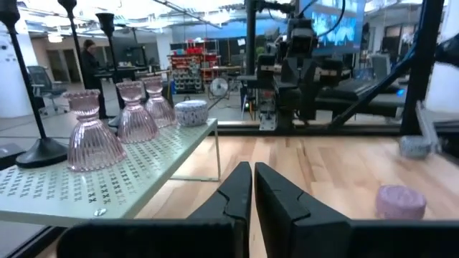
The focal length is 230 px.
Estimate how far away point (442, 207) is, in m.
0.40
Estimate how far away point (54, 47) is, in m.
3.92
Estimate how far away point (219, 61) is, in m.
4.02
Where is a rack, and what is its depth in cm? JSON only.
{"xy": [143, 161], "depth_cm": 30.1}
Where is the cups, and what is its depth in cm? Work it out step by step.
Position in the image: (91, 136)
Endpoints: (69, 97), (101, 168)
Span in the image = sqrt((101 - 69)^2 + (168 - 97)^2) = 78 px
Real span: about 9.2 cm
Distance from the camera = focal length * real span / span in the image = 230 * 9.2 / 78 = 27.1 cm
